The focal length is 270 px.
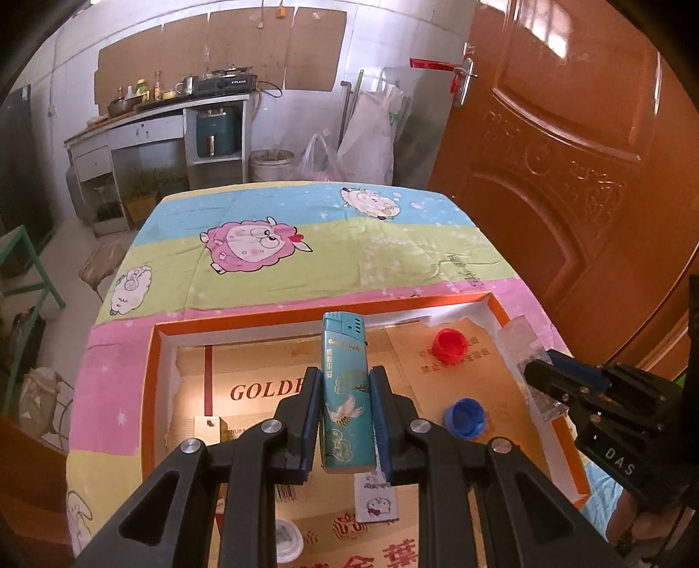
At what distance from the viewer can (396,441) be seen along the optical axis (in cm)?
7.2

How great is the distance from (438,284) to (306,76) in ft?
5.898

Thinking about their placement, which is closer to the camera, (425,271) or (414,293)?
(414,293)

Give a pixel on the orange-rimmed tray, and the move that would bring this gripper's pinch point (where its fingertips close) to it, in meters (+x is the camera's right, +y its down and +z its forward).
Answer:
(151,372), offset (-0.132, 0.010, 0.011)

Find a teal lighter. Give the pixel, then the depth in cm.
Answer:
(347, 393), 11.1 cm

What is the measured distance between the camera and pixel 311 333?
0.210 metres

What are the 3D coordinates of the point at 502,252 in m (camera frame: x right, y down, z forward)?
(0.421, -0.143, 0.632)

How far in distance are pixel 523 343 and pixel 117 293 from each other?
37.4 cm

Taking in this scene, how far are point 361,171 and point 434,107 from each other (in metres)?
0.561

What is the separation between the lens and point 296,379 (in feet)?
0.614

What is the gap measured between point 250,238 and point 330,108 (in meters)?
1.697

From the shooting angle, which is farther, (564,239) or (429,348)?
(564,239)

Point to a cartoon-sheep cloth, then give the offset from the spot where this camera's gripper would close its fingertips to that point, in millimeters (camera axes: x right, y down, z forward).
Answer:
(306, 245), offset (-46, -103, 167)

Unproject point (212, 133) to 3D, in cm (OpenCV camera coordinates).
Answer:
(-73.5, -93.6, 110.8)

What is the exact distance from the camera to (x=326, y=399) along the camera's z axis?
10.9 cm

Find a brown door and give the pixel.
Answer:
[568,175]

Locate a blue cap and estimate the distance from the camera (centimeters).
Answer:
(465, 417), 16.9 centimeters

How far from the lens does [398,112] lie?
101.4 cm

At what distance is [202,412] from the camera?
156mm

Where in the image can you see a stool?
(103, 262)

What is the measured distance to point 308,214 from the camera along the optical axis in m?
0.346

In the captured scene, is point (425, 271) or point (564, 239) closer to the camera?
point (425, 271)

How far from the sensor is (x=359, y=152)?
1153 millimetres
